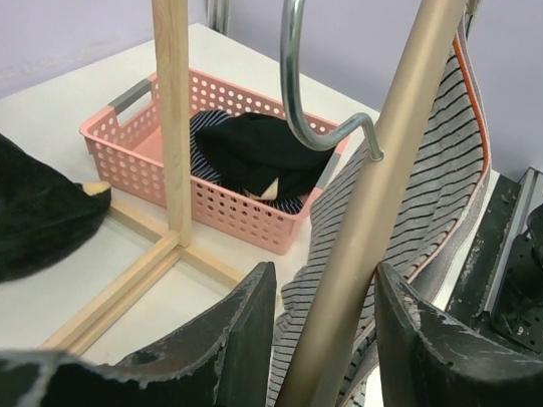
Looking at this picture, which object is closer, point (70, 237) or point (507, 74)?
point (70, 237)

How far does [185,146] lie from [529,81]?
0.607 m

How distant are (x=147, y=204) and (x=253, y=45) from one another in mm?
550

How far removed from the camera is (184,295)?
0.502 metres

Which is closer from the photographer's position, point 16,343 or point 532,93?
point 16,343

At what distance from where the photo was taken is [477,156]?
0.507 ft

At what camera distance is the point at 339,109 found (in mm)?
810

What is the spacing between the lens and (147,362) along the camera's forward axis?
0.243 ft

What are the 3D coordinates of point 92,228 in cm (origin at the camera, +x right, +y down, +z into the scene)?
(-20.4, 2.9, 53.3)

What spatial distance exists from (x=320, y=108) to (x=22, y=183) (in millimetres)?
507

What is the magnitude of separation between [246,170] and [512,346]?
1.311 feet

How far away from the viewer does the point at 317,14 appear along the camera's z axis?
860mm

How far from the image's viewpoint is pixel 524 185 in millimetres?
725

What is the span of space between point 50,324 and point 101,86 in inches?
16.98

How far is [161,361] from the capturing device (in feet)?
0.244

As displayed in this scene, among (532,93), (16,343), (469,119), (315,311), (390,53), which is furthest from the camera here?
(390,53)

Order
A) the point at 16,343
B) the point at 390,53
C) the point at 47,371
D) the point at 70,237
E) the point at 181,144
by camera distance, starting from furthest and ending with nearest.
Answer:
the point at 390,53
the point at 70,237
the point at 16,343
the point at 181,144
the point at 47,371

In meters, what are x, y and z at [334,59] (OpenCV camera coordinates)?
(0.132, -0.296, 0.891)

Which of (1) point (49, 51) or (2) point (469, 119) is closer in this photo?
(2) point (469, 119)

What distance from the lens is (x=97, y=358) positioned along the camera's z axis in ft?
1.451

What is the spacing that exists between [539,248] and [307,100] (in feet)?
1.593

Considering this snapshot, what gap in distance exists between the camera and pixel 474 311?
53.7 centimetres

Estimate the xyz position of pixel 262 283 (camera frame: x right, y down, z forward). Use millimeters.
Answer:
(-2, 22, 122)
